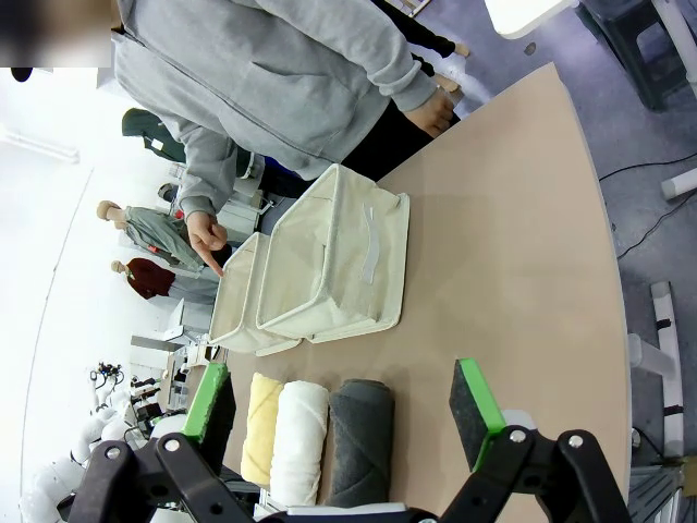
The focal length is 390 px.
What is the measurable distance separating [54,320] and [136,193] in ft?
8.59

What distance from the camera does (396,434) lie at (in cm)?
48.5

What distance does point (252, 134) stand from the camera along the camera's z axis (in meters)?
0.66

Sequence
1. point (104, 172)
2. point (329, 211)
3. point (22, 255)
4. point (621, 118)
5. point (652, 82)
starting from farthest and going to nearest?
point (104, 172) > point (22, 255) > point (621, 118) > point (652, 82) > point (329, 211)

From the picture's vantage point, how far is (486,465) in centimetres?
8.1

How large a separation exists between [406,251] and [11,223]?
5786 millimetres

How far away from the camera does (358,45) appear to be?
1.564ft

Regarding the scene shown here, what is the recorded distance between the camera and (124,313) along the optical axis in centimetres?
490.5

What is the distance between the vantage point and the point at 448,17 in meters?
2.19

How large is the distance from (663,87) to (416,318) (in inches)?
46.30

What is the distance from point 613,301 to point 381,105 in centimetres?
51.4

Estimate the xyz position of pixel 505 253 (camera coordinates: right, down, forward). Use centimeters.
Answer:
(17.6, -1.8, 42.1)

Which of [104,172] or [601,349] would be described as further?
[104,172]

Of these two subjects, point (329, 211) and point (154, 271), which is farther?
point (154, 271)

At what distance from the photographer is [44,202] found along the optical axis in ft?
14.53

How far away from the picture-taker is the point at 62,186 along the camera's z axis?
186.53 inches

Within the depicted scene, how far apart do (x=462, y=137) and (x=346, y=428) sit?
43.2 centimetres

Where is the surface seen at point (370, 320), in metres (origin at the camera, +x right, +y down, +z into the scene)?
(0.029, 0.071, 0.545)

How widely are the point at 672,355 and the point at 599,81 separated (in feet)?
3.33

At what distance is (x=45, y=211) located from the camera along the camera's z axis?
14.427 ft

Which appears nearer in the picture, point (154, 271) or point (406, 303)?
point (406, 303)

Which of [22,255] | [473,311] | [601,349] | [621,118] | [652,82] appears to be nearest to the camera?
[601,349]

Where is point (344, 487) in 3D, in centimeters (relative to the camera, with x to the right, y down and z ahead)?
(-0.6, 26.6, 43.3)
